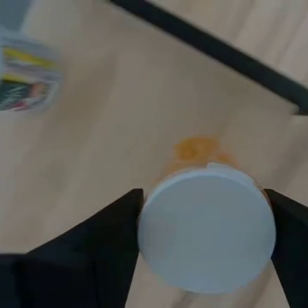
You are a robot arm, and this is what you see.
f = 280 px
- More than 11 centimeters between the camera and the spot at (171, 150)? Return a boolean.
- True
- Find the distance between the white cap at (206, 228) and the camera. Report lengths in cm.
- 8 centimeters.
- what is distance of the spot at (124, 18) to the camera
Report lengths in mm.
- 187 millimeters.
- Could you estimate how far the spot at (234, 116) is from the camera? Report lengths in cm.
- 18 centimeters.
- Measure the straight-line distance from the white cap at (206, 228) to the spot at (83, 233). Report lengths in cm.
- 4 centimeters.
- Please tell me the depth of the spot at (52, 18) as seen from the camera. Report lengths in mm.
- 198 millimeters.
